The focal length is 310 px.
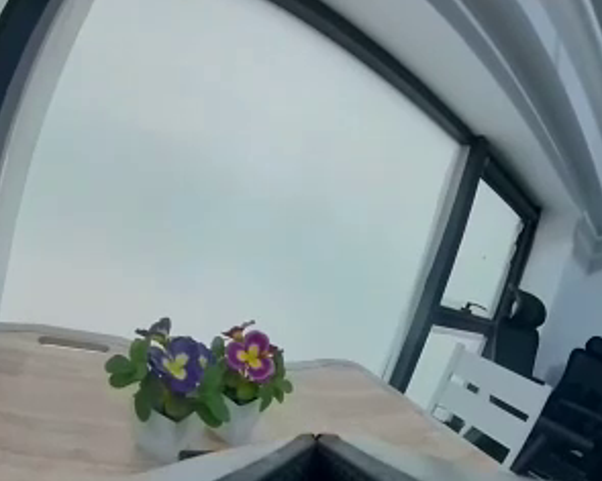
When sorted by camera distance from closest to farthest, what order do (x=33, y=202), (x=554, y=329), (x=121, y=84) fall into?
(x=33, y=202), (x=121, y=84), (x=554, y=329)

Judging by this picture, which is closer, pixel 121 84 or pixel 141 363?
pixel 141 363

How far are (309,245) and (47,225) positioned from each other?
0.79 m

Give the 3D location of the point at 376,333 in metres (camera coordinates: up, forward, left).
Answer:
(-0.406, 1.290, -0.335)

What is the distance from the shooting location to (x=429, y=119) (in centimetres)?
125.2

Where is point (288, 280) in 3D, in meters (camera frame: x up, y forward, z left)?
(-0.135, 1.039, 0.042)

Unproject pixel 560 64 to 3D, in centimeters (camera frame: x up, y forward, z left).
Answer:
(74.4, 94.5, -101.1)

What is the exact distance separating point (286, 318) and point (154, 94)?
812 mm

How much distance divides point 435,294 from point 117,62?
4.743 feet

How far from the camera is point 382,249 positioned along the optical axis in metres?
1.23

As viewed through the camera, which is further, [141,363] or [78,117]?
[78,117]

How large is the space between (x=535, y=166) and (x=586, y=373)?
1551mm

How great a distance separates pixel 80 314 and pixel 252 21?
0.99 m

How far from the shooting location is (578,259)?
1.77 meters

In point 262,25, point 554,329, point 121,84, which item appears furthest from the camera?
point 554,329

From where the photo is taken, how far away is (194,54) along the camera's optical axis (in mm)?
801

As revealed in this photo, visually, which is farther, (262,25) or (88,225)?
(262,25)

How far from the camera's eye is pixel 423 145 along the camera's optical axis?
1.26 m

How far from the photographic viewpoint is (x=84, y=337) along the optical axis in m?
0.47

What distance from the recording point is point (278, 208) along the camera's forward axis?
0.99m

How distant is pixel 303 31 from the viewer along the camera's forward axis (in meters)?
0.94

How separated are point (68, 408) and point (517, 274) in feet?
7.38

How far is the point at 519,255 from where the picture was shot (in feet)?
5.79
